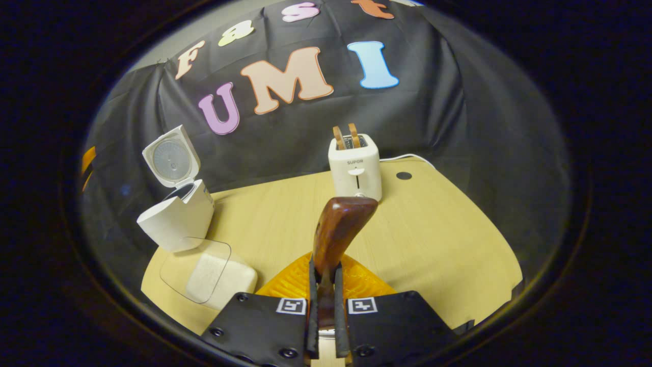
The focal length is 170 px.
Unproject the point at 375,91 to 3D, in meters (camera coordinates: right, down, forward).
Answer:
(0.202, -0.459, 0.560)

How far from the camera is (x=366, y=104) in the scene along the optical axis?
602 mm

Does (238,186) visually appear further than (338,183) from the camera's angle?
Yes

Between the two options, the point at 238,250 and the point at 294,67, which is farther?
the point at 294,67

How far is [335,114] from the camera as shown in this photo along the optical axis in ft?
2.107

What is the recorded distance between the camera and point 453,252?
242 millimetres

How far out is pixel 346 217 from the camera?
0.081 metres

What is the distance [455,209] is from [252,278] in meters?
0.519

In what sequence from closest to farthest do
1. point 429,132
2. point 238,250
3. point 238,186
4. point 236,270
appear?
1. point 236,270
2. point 238,250
3. point 429,132
4. point 238,186

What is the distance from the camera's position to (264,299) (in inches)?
2.43

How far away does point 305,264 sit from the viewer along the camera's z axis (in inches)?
4.47

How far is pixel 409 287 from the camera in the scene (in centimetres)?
21.3

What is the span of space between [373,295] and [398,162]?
670 millimetres

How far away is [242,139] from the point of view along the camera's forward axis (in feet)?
2.324

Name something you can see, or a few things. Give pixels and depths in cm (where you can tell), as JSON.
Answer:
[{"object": "dark wooden spoon", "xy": [338, 229], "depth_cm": 8.4}, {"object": "white rice cooker", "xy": [178, 216]}, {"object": "wooden table", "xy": [448, 239], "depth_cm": 27.4}, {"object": "white toaster", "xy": [355, 163], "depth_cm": 37.4}]

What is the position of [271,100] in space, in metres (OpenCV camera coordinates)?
(-0.247, -0.434, 0.600)

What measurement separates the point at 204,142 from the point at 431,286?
1.122 m

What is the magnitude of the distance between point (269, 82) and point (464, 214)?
897mm
